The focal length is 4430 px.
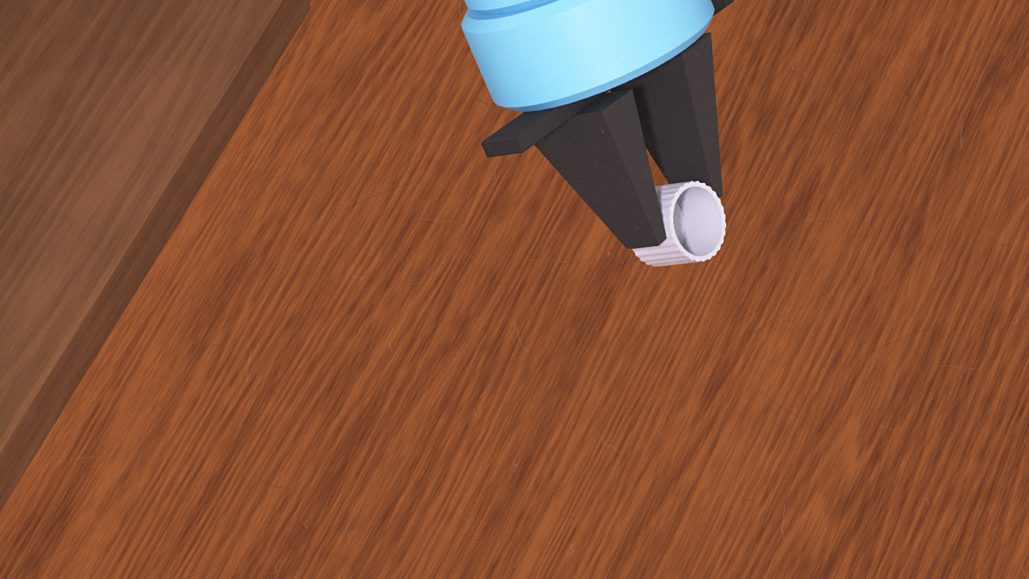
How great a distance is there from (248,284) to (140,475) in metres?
0.164

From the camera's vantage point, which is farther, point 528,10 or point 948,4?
point 948,4

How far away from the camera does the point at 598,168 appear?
1485 millimetres

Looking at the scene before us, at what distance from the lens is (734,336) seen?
2689 millimetres

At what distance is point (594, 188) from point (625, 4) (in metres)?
0.073

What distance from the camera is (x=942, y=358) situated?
2.675m

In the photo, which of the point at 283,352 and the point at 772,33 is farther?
the point at 772,33

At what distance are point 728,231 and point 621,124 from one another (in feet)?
4.200

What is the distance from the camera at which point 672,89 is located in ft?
4.930

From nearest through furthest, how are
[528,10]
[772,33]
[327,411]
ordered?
[528,10] < [327,411] < [772,33]

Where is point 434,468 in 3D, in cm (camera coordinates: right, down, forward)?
(-4.8, 10.6, 261.9)

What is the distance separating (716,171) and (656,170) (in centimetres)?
127.2

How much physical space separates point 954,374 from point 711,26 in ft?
1.095

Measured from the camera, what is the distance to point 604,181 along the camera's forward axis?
1488 mm

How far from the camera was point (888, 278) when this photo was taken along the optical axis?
8.924ft

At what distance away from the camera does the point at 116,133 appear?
5.473ft

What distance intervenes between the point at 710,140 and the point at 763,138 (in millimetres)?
1298

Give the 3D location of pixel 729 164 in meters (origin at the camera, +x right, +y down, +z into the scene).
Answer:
(0.135, -0.079, 2.788)

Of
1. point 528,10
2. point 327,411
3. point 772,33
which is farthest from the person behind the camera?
point 772,33

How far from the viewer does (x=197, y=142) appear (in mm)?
1671

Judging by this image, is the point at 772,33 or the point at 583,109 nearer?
the point at 583,109

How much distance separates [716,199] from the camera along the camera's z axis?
4.961 ft

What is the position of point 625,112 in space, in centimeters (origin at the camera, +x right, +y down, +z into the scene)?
(3.7, -5.9, 147.3)
